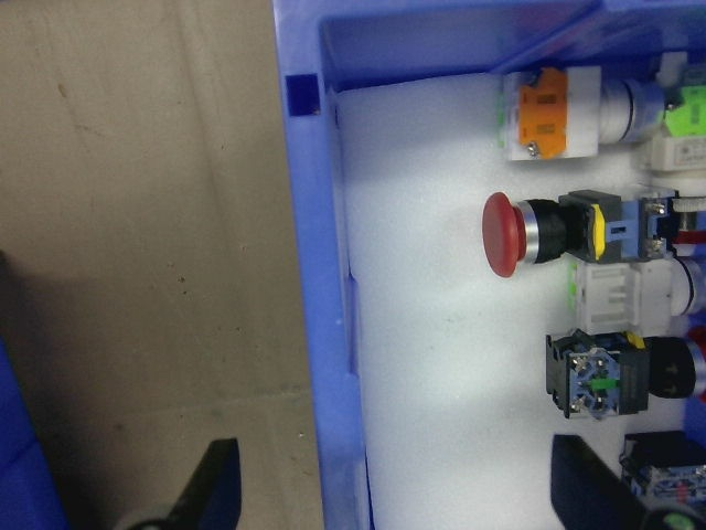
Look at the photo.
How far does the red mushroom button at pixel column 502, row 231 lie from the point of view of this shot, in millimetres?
225 mm.
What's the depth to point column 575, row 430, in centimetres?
28.6 cm.
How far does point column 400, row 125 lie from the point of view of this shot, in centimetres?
25.0 cm.
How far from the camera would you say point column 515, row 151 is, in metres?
0.230 m.
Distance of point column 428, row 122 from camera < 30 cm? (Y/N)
Y.
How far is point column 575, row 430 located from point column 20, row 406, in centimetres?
31.7 cm.
